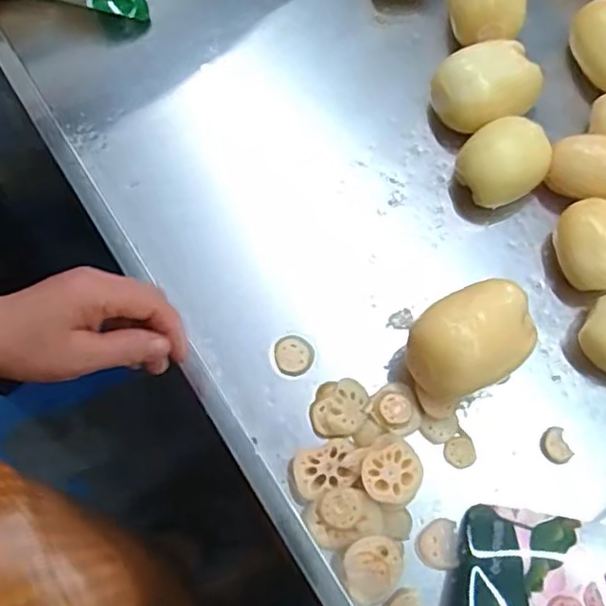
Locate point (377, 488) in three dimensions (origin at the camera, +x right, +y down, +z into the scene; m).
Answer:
(0.056, 0.139, 0.476)

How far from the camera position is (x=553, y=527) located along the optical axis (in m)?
0.48

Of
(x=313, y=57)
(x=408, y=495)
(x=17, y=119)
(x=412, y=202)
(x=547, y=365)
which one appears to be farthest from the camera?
(x=17, y=119)

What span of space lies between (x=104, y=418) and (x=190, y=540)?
35.7 centimetres

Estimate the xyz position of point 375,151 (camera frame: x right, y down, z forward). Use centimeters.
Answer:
(6.9, -14.6, 60.6)

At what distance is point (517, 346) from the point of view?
0.48m

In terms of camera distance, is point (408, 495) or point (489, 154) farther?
point (489, 154)

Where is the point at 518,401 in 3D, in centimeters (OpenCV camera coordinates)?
(17.9, 8.2, 52.6)

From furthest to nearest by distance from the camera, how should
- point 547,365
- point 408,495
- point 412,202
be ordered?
1. point 412,202
2. point 547,365
3. point 408,495

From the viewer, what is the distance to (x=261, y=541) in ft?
4.05

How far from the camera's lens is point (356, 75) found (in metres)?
0.65

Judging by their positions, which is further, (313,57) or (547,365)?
(313,57)

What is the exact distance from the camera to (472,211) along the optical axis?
0.59 metres

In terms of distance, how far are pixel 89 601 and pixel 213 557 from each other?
101.1cm

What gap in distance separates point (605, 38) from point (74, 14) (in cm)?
52.7

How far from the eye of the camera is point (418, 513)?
49.4 cm

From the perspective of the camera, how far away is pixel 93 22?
66.0 centimetres

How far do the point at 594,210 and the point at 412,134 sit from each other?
0.604 feet

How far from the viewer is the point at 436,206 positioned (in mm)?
591

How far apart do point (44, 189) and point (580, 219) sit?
3.640ft

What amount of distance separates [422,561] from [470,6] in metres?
0.52

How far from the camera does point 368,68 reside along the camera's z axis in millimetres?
659

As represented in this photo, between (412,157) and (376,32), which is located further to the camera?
(376,32)
